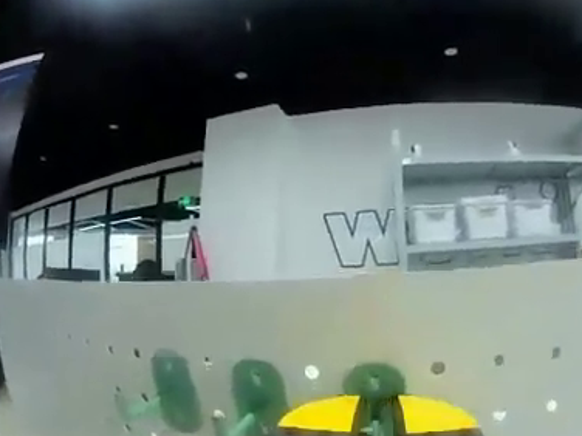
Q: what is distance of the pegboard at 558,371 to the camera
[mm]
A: 115mm.
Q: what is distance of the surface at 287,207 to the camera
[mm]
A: 2806mm.
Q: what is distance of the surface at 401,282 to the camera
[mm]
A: 119mm.
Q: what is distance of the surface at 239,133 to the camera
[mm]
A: 2956mm.
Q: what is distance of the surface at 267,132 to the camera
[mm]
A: 2887mm.
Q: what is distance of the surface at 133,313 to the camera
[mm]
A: 158mm.
